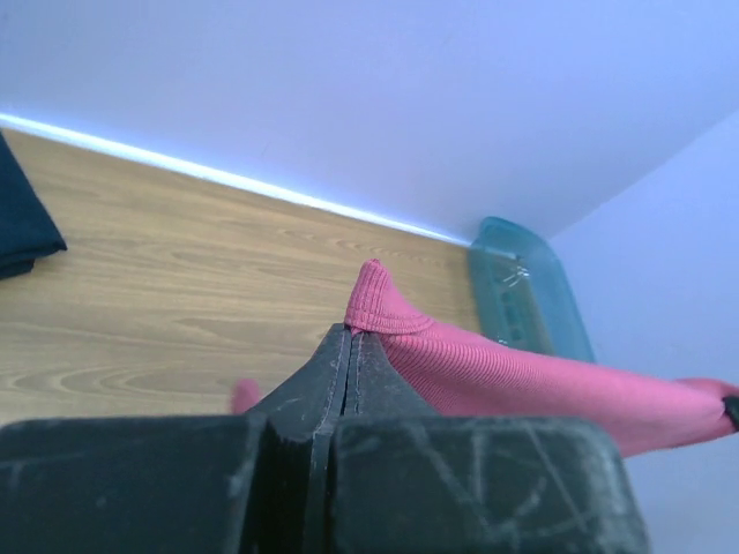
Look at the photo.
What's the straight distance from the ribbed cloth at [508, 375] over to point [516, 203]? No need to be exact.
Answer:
~0.75m.
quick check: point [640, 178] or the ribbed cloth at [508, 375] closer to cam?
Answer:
The ribbed cloth at [508, 375].
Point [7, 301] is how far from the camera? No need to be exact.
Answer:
~0.45m.
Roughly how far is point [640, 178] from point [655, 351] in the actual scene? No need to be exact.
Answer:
~0.33m.
